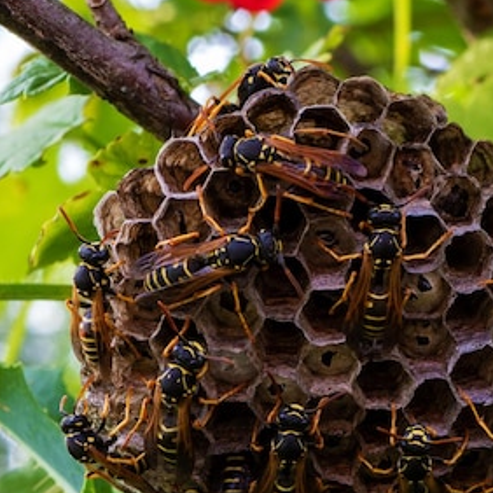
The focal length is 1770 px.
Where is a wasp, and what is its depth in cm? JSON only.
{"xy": [289, 170], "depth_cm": 17.3}
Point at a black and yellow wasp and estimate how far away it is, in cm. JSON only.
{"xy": [378, 275], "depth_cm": 17.5}
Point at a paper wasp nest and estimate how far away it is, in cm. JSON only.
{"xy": [333, 341], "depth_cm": 17.7}
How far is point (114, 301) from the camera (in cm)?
17.8
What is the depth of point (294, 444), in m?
0.170
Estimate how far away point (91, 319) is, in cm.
17.9
